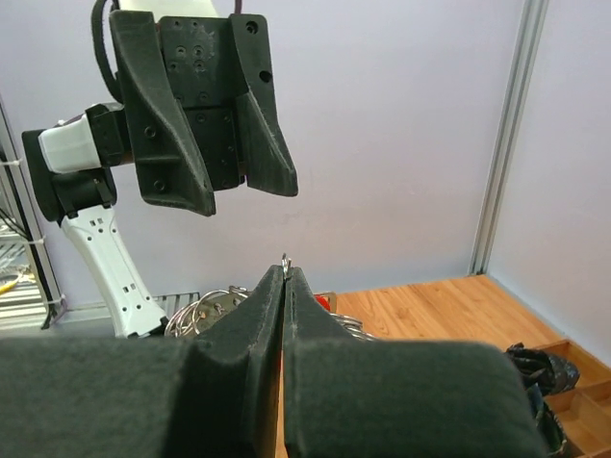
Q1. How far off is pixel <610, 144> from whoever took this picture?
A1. 643 mm

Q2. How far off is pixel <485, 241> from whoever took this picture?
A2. 961 mm

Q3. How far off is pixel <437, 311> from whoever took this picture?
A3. 818 mm

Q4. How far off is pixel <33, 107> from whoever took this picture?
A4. 650 mm

